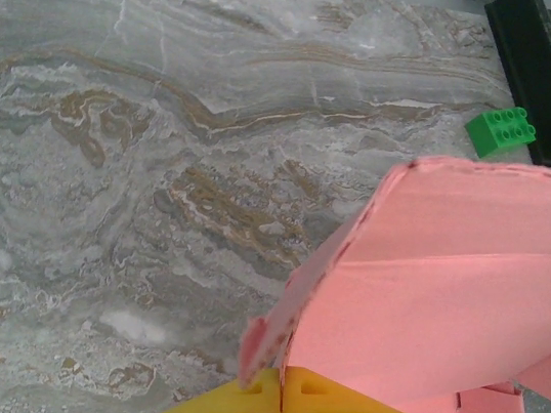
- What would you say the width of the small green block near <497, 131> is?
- 3.3 centimeters.
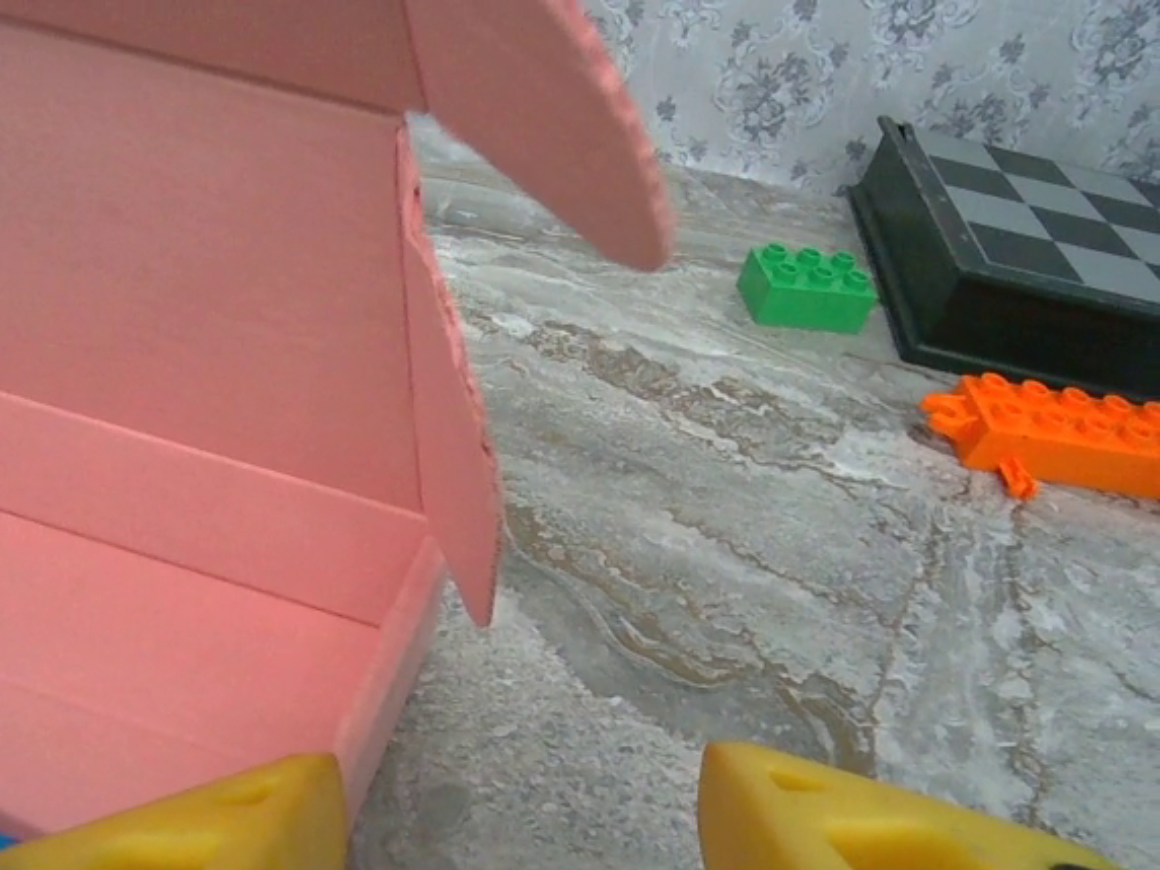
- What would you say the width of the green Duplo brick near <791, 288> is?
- 3.3 centimeters.
